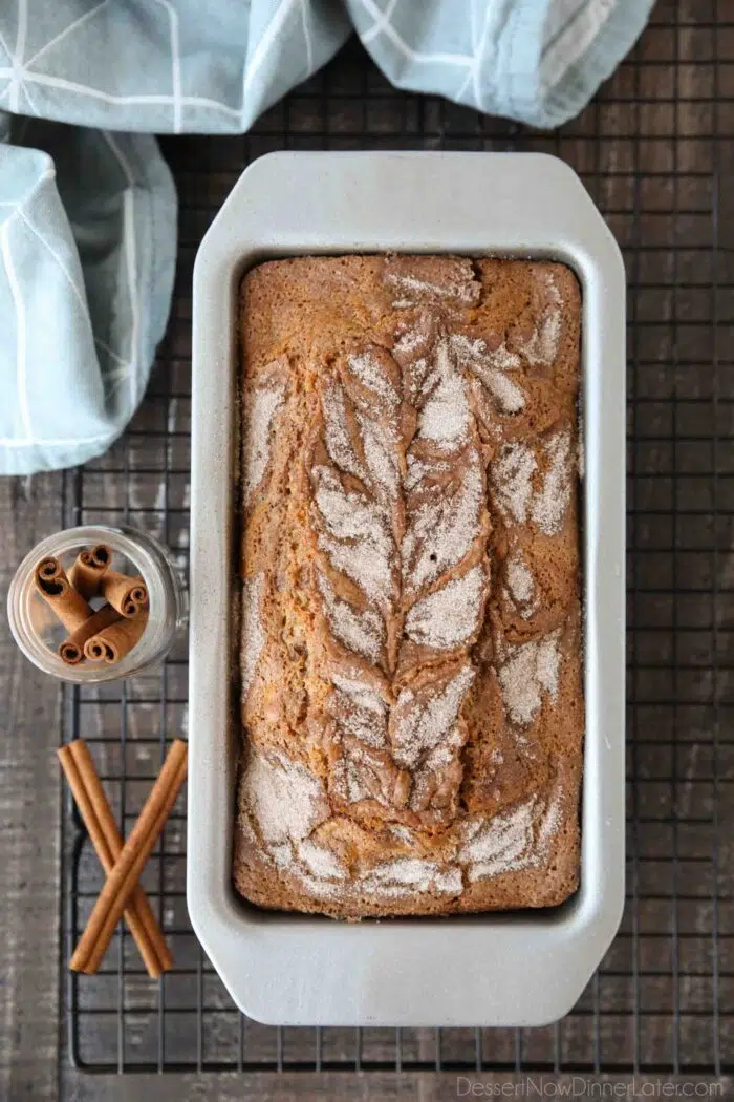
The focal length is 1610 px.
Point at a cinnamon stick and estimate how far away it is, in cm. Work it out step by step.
Pixel: (131, 862)
Edge pixels: (81, 970), (184, 743)
Size in the image = √((184 − 81)² + (970 − 743)²) = 249 px
True size ≈ 9.1 cm
Distance = focal length × true size / size in the image = 1610 × 9.1 / 249 = 58.8 cm
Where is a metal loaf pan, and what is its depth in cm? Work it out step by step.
Pixel: (425, 946)
Edge pixels: (398, 152), (405, 1025)
Size in the image = √((405 − 398)² + (1025 − 152)²) = 873 px
True size ≈ 28.9 cm
Distance = focal length × true size / size in the image = 1610 × 28.9 / 873 = 53.3 cm
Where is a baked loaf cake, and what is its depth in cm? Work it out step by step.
Pixel: (409, 587)
Edge pixels: (409, 261), (409, 911)
Size in the image = 911 − 261 = 650 px
True size ≈ 21.6 cm
Distance = focal length × true size / size in the image = 1610 × 21.6 / 650 = 53.5 cm
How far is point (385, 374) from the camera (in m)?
0.53
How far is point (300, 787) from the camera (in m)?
0.54
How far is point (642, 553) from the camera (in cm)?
60.3
